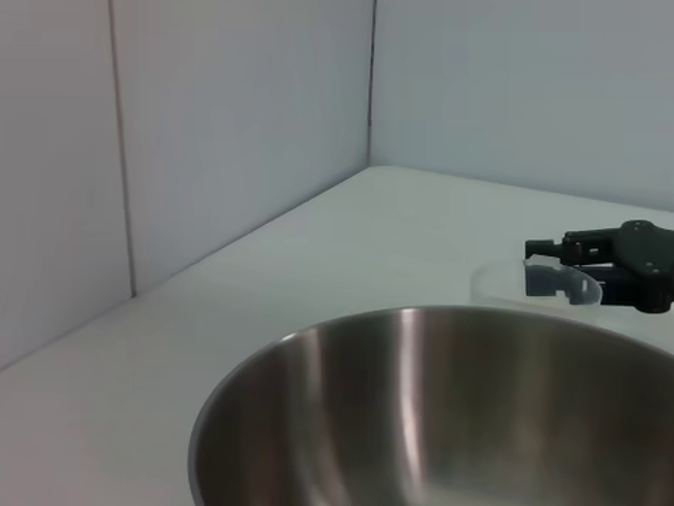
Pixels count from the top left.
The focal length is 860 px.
Find the real distance, not the image one, between the bowl at x=494, y=465 and point x=526, y=491. (Unit: inches) Number only. 0.7
Which lies at the greater depth: point x=3, y=29 or point x=302, y=133? point x=302, y=133
Please determine how far apart point x=269, y=0 and point x=598, y=9 are. (Unit: inches) Number only. 12.2
